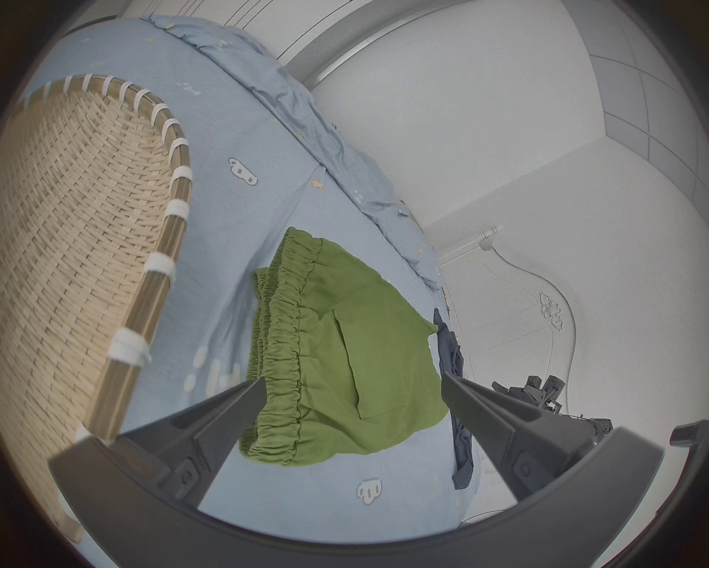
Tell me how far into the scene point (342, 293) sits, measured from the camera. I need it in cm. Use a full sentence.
The range from the camera to point (342, 293) is 21.2 cm.
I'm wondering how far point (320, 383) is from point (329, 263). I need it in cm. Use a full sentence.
In the real scene, point (329, 263) and point (320, 383) are separated by 10.7 cm, point to point.
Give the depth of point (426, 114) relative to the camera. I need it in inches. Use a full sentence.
The distance from the camera to point (426, 114) is 41.1 in.
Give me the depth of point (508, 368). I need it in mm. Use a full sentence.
Relative to the camera, point (508, 368) sits at a depth of 735 mm.
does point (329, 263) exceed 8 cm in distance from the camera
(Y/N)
Y.
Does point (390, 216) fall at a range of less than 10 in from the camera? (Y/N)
N.
